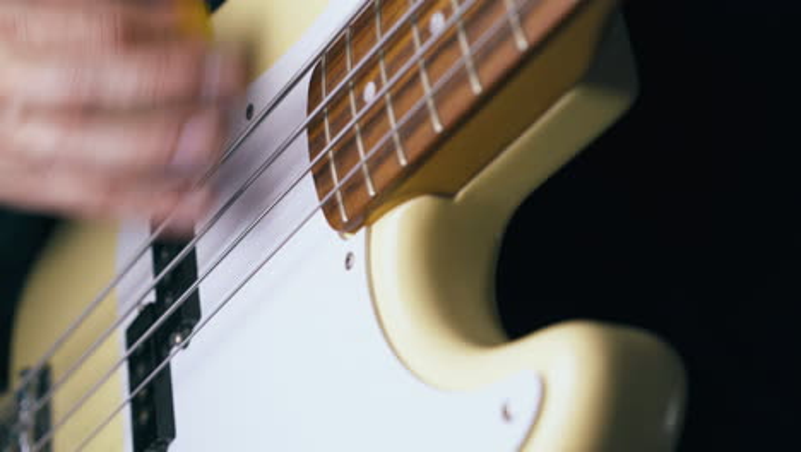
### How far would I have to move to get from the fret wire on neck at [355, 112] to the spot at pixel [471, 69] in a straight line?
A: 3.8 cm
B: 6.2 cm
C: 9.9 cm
B: 6.2 cm

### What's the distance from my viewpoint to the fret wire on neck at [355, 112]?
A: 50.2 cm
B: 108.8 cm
A: 50.2 cm

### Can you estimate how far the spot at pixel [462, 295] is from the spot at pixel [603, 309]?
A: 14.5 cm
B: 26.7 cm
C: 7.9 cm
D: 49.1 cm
C: 7.9 cm

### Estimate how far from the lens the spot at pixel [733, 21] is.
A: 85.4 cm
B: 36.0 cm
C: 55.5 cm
C: 55.5 cm

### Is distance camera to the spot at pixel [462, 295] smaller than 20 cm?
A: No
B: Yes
A: No

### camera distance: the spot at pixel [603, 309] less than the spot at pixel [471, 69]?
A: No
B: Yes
A: No

